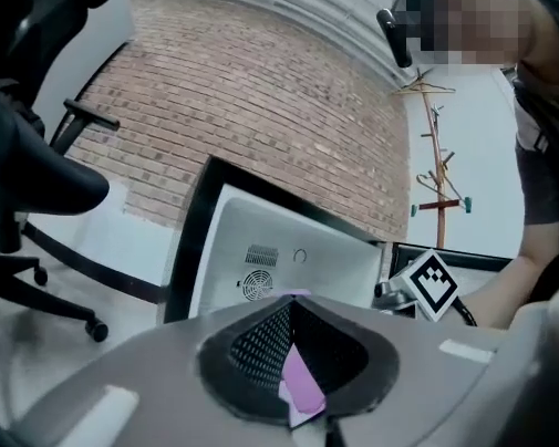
Who is nearer to the camera, pixel (199, 118) or the fridge @ (271, 245)? Tell me briefly.
It's the fridge @ (271, 245).
From where this photo was taken, how far away is pixel (394, 219)? Tell me briefly.
I'd estimate 120.1 cm.
Looking at this photo, what's the depth of pixel (309, 91)? Tell me briefly.
I'd say 99.4 cm.
How far away does pixel (249, 103) sit from the point where this was shot? Tell me briefly.
Pixel (249, 103) sits about 86.2 cm away.
Range to pixel (288, 211)? Tell me briefly.
The camera is 19.6 cm from pixel (288, 211).
Need to know the nearer one: pixel (286, 85) or pixel (178, 103). Tell me briefly.
Pixel (178, 103) is closer.
